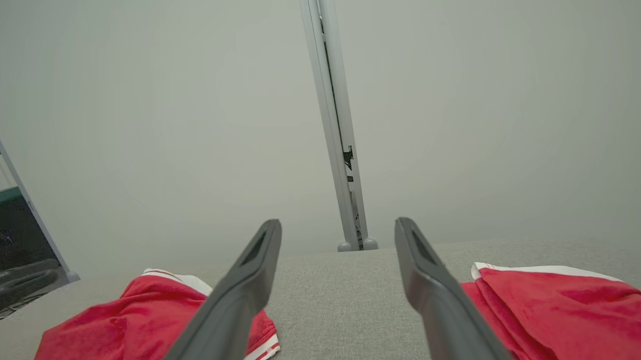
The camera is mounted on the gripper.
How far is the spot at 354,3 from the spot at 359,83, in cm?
~15.9 centimeters.
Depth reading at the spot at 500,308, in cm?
~22.3 centimeters.
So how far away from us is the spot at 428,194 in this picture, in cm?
~68.9 centimeters.
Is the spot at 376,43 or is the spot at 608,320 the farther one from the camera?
The spot at 376,43.
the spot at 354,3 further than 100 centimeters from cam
No.
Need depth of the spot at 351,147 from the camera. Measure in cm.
~69.8 centimeters.
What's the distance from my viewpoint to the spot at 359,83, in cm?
~65.5 centimeters.
